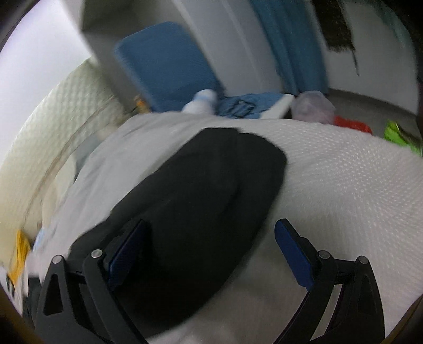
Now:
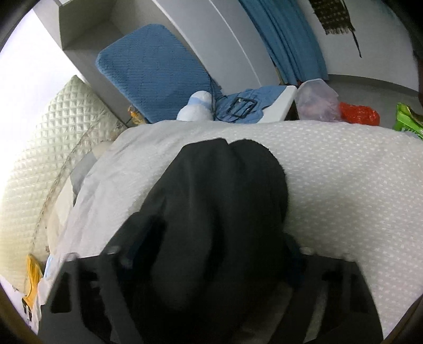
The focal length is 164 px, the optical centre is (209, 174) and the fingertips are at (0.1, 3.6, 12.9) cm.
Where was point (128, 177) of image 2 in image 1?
[138, 153]
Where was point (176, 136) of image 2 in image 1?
[185, 122]
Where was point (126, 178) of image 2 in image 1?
[135, 154]
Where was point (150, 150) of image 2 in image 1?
[160, 132]
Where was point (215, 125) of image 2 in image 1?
[222, 118]
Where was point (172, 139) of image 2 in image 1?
[181, 124]
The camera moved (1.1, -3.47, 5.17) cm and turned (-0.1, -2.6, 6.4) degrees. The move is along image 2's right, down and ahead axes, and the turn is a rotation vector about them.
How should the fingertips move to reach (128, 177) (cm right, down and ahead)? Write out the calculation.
Same point in image 1: (138, 153)
Lens distortion: small
Corrected for the turn = (138, 153) rotated by (0.1, 2.6, -6.4) degrees = (145, 161)
Parallax in x = 145 - 128 = 17 px
Pixels from centre = 145 - 209 = -64 px
Depth = (focal length * move right - pixels from centre * move ahead) / parallax = (164 * 1.1 - (-64) * 5.17) / 17 = (180.4 - (-330.88)) / 17 = 511.28 / 17 = 30.1 cm
Right of the camera ~ -16.3 cm
Down from the camera ~ 0.6 cm
Offset = (right, down, depth) - fingertips = (-16.3, 0.6, 30.1) - (0.1, 3.6, 12.9) = (-16.4, -3.0, 17.2) cm
Between the fingers? no
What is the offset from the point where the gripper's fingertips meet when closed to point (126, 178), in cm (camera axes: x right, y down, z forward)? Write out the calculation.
Same point in image 1: (135, 154)
Lens distortion: too large to triangulate
Depth ~ 30.1 cm
Right of the camera ~ -16.8 cm
Down from the camera ~ 0.9 cm
Offset = (right, down, depth) - fingertips = (-16.8, 0.9, 30.1) - (0.1, 3.6, 12.9) = (-16.9, -2.7, 17.2) cm
Between the fingers? no
